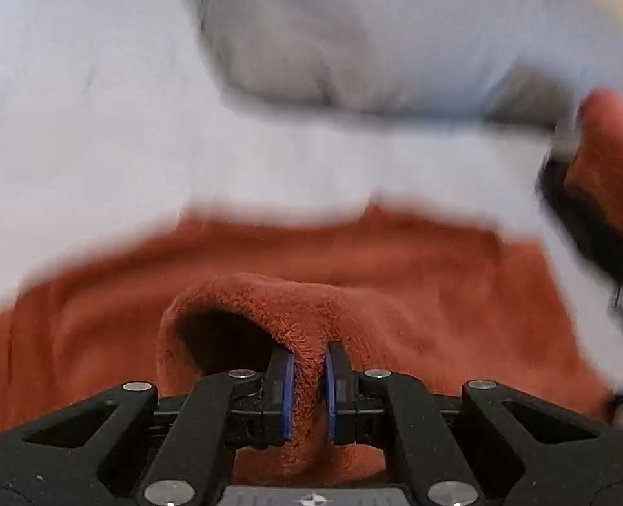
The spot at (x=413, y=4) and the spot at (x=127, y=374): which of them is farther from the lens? Measured from the camera, the farther of the spot at (x=413, y=4) and the spot at (x=127, y=374) is the spot at (x=413, y=4).
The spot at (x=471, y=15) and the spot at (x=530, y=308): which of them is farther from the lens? Measured from the camera, the farther of the spot at (x=471, y=15) and the spot at (x=530, y=308) is the spot at (x=471, y=15).
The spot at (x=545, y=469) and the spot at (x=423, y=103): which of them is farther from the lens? Measured from the camera, the farther of the spot at (x=545, y=469) and the spot at (x=423, y=103) is the spot at (x=423, y=103).
